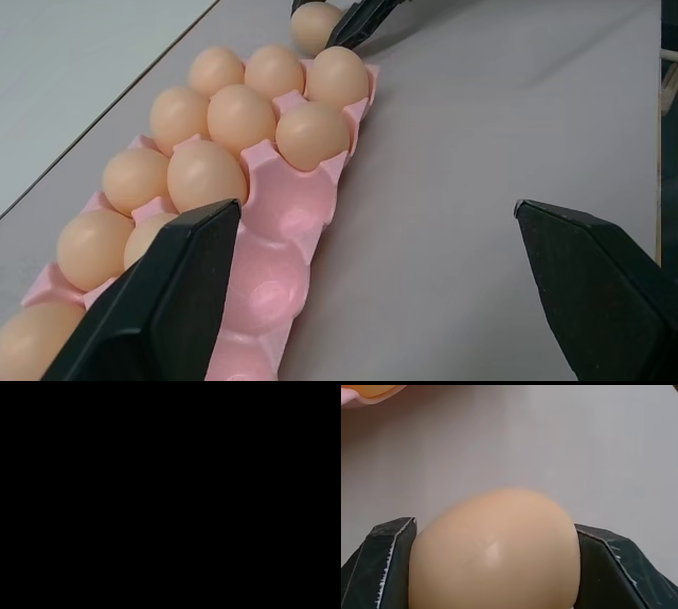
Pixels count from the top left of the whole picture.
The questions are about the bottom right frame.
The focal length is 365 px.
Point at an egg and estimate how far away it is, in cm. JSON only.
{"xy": [493, 570], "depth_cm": 7.5}
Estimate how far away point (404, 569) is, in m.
0.08
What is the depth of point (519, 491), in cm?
9.1
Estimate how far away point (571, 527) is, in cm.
8.7
